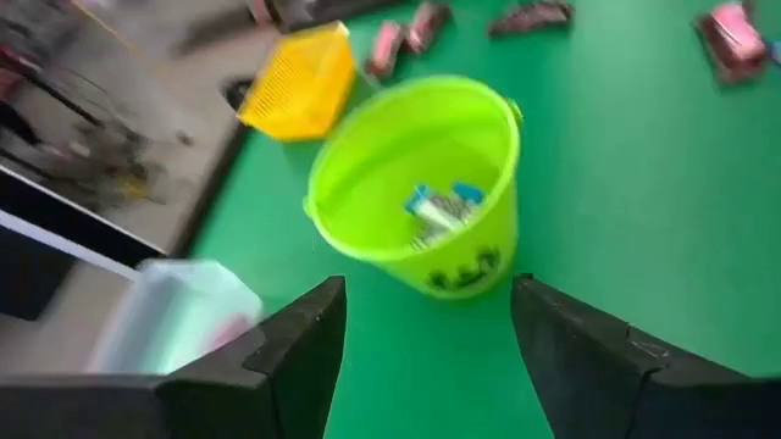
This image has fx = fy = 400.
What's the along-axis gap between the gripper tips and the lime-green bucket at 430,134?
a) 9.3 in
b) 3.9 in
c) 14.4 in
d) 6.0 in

a

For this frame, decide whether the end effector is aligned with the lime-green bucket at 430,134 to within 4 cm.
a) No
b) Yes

b

